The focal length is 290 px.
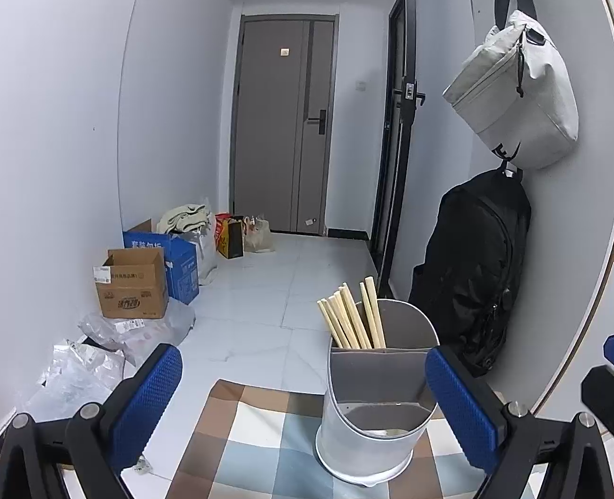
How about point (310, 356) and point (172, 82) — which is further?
point (172, 82)

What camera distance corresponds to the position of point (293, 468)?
9.97 inches

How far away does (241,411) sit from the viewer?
328 millimetres

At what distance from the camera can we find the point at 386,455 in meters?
0.21

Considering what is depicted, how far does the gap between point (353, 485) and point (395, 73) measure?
230.6cm

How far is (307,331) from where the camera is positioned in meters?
1.22

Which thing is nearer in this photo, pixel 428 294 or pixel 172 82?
pixel 428 294

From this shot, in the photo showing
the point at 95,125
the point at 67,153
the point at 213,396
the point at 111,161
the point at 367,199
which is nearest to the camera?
the point at 213,396

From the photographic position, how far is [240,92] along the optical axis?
2218mm

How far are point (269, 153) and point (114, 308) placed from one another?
6.085ft

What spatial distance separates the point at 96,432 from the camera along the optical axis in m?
0.05

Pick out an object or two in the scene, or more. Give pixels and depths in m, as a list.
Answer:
- holder (376, 418): 0.224 m
- checked cloth (255, 479): 0.234 m

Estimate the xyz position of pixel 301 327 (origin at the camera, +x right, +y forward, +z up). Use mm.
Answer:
(-22, 1251, -340)

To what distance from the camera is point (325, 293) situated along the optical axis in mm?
1571

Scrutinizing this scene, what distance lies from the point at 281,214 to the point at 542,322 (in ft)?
7.62

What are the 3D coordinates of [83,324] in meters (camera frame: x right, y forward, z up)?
(-0.837, 0.827, -0.265)

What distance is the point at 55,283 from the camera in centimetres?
69.8

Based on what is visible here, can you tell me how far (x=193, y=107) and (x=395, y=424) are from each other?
2.02m
